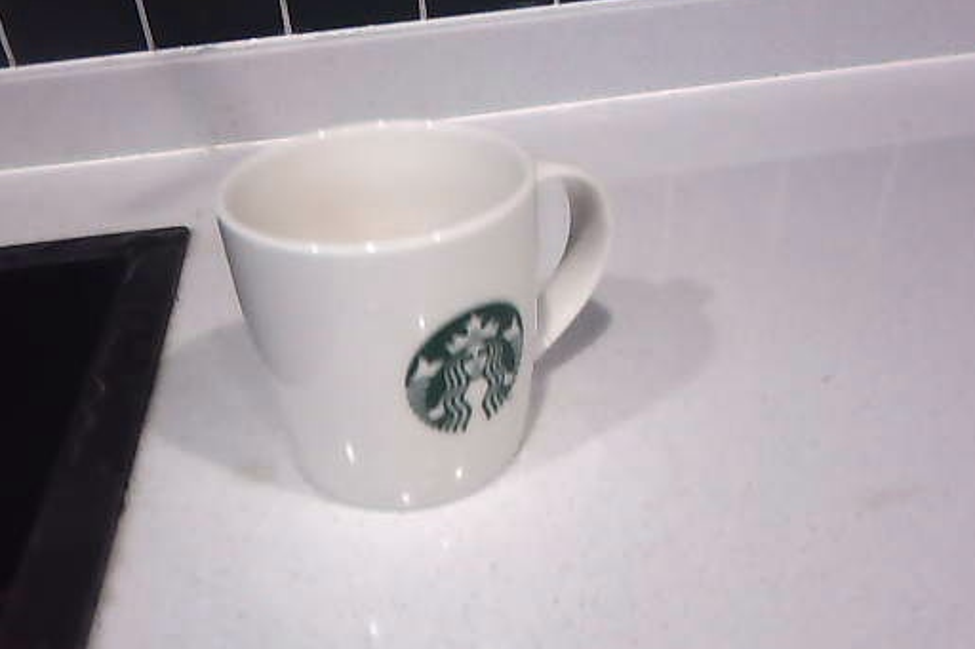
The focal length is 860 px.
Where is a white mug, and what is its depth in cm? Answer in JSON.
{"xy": [400, 290], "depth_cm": 20.8}
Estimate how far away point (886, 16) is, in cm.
51.0
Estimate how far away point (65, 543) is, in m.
0.253
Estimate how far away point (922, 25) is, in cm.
51.5
